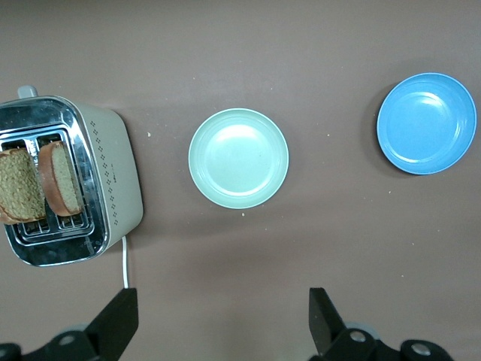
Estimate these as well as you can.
approach-axis distance from the gripper tips to the toaster located at 34,120	0.257 m
the toaster located at 34,120 lateral side vs the fingertips	left
fingertip distance (the mint-green plate located at 237,150)	0.449 m
